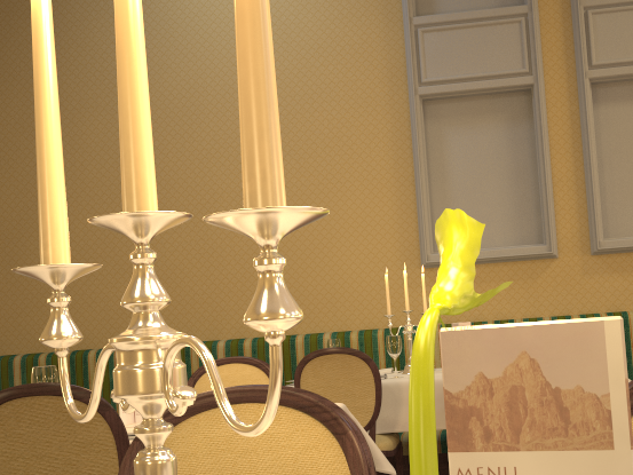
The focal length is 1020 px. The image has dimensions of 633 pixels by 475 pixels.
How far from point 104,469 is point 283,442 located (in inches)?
47.0

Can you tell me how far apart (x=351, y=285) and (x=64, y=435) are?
4.62 meters

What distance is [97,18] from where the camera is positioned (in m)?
7.75

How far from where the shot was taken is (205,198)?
7483 mm

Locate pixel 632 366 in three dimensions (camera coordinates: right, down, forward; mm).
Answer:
(2109, 863, 6636)

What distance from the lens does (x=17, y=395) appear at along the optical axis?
2.68 m

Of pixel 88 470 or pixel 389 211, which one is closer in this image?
pixel 88 470

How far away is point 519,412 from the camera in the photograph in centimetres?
61

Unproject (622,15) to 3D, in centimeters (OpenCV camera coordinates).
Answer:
(211, -153, 696)

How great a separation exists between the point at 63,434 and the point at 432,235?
186 inches

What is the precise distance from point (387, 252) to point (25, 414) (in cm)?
468

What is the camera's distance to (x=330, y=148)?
24.1 feet

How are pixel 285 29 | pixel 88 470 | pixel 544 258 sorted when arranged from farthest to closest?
pixel 285 29 > pixel 544 258 > pixel 88 470

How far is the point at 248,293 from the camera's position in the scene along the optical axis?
290 inches

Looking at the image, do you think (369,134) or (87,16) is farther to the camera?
(87,16)

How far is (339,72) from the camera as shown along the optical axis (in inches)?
290

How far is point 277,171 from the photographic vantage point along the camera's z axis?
22.1 inches

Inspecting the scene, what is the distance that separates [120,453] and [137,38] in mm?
2130

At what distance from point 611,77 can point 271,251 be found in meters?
6.81

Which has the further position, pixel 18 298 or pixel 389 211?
pixel 18 298

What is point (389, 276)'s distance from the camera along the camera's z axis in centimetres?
718

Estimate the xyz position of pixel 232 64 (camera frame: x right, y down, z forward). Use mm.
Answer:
(-605, -1259, 7523)

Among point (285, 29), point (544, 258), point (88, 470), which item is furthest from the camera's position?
point (285, 29)
